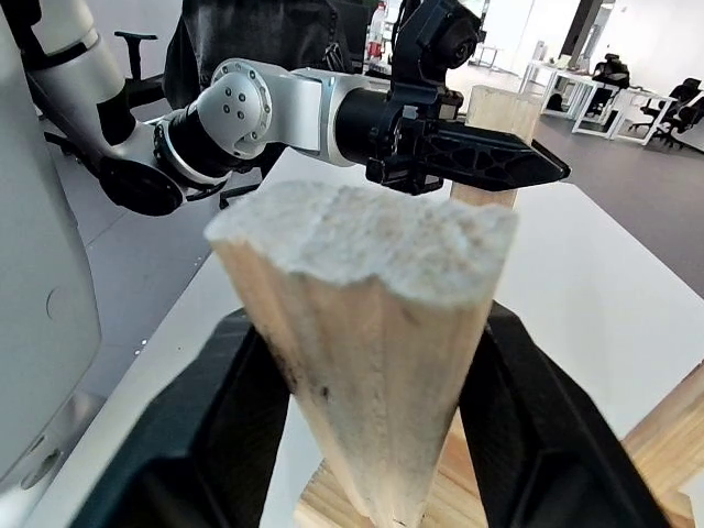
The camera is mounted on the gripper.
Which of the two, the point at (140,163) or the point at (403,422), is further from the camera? The farther one is the point at (140,163).
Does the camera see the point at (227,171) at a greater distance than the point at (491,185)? yep
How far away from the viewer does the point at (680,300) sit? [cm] Roughly 43.8 cm from the viewpoint.
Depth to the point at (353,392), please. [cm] Estimated at 6.6 cm.
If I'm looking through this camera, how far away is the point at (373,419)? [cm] Maybe 7.1 cm.
